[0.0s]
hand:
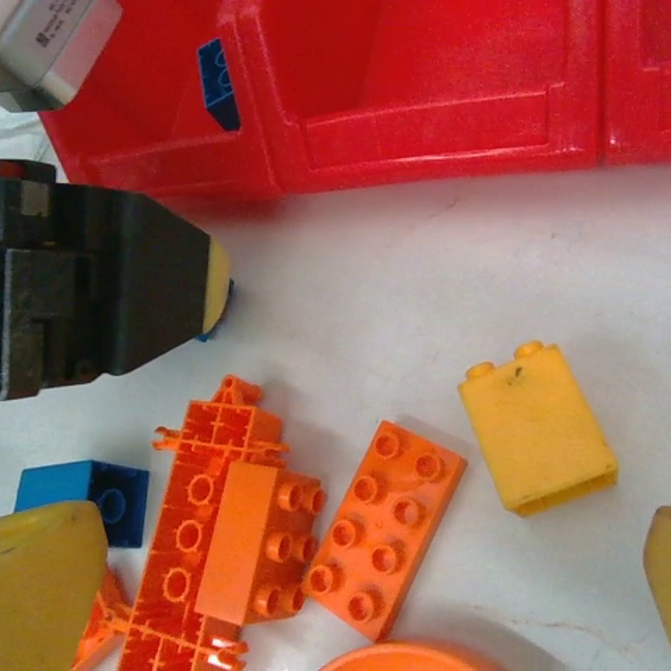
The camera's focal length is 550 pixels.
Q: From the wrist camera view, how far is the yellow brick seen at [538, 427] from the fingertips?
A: 73 millimeters.
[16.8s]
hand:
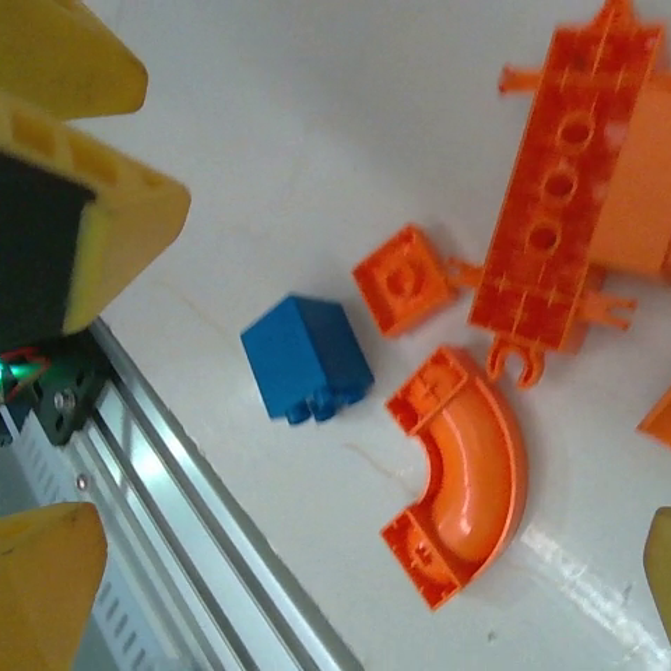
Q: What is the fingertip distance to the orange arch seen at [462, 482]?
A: 98 millimeters.
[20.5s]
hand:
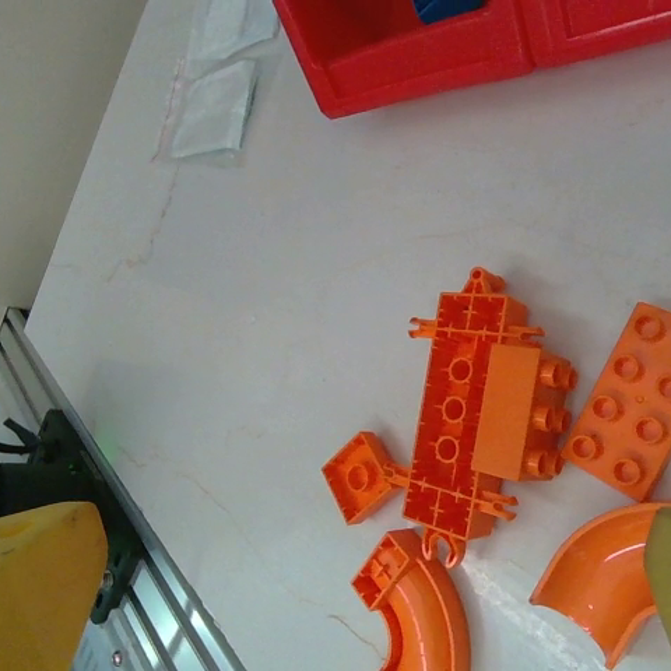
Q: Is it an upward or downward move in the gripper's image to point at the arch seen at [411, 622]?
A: Down.
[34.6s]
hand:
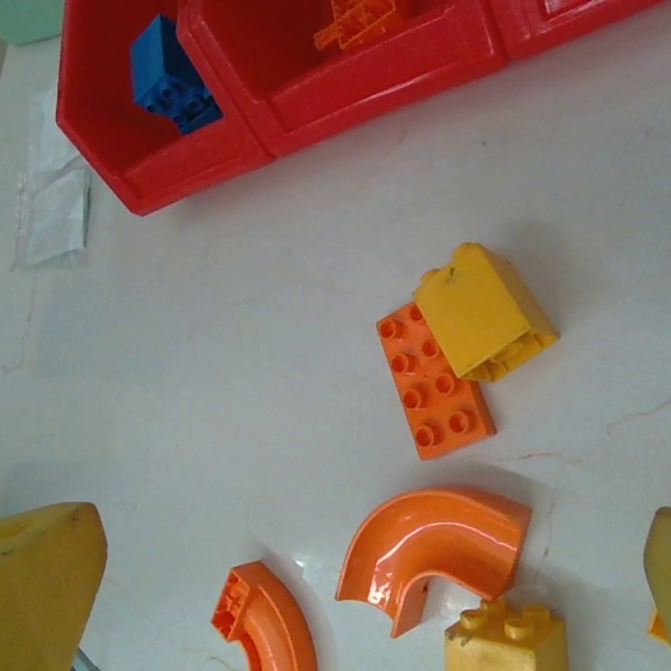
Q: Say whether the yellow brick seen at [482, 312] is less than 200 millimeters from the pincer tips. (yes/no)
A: Yes.
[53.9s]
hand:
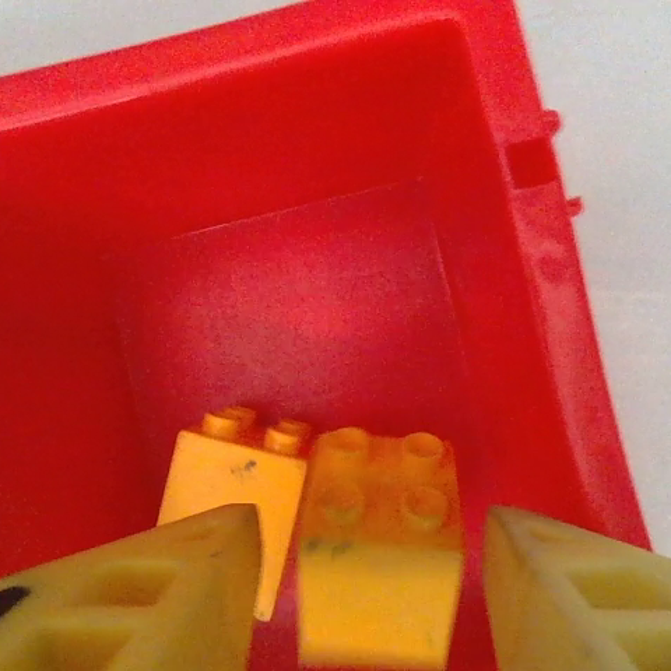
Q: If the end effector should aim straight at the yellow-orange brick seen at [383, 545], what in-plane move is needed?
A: Right: 2 millimeters, down: 8 millimeters.
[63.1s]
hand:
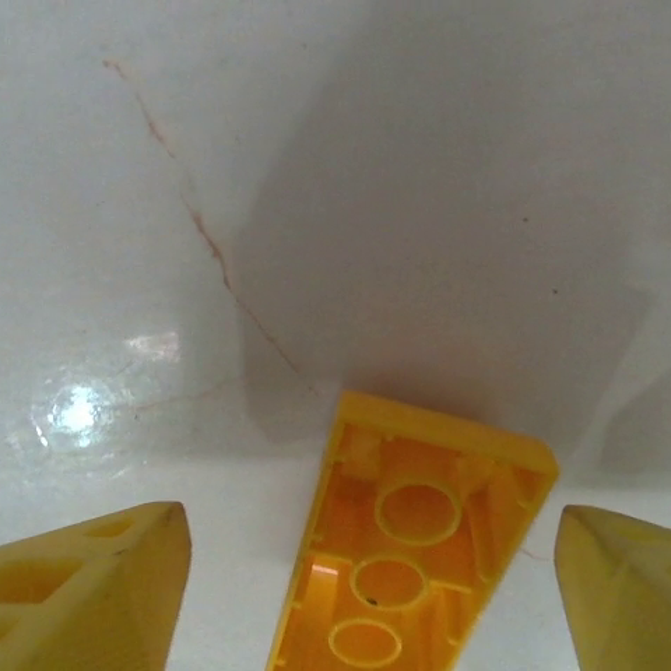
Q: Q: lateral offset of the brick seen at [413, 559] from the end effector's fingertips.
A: Right: 6 millimeters.
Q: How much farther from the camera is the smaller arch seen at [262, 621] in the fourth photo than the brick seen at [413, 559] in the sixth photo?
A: 169 millimeters.
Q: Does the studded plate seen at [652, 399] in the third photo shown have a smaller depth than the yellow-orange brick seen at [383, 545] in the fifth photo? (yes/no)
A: No.
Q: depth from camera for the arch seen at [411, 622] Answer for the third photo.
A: 225 millimeters.
